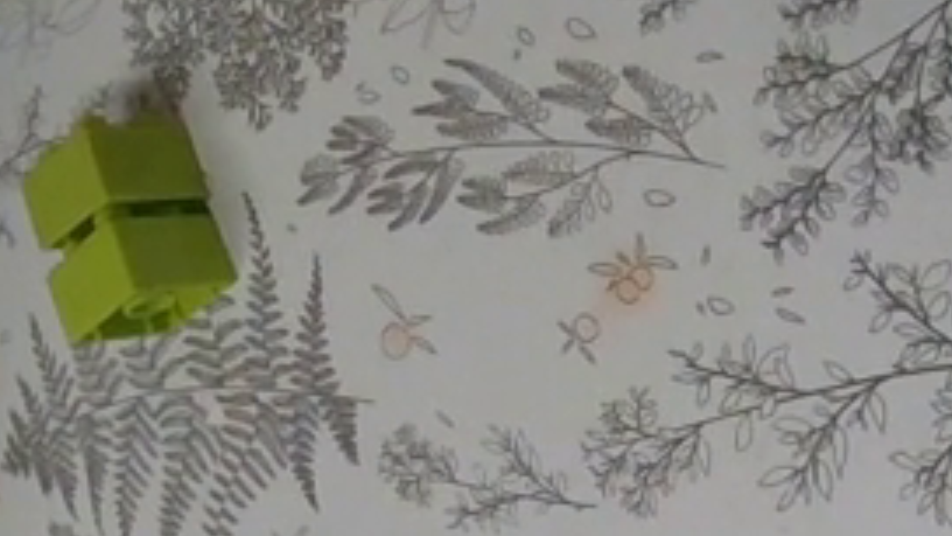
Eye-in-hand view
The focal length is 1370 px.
Prompt: How wide must the gripper open to fit around the lime green lego at (113, 197)? Tell me briefly.
Response: Close to 3.9 cm.

Prompt: What is the longest measurement of the lime green lego at (113, 197)? Tell me briefly.
Response: Roughly 5.6 cm.

